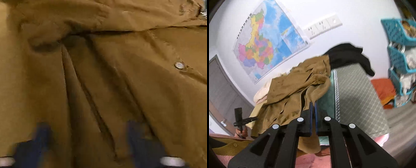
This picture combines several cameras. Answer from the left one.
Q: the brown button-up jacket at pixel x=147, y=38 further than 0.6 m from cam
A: No
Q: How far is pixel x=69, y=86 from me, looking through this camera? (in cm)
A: 17.4 cm
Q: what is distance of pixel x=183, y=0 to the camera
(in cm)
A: 38.0 cm
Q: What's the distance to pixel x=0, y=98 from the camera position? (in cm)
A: 15.1 cm
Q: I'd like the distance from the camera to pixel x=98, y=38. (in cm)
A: 22.2 cm
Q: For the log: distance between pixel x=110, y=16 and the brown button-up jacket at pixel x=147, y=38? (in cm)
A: 6.3 cm
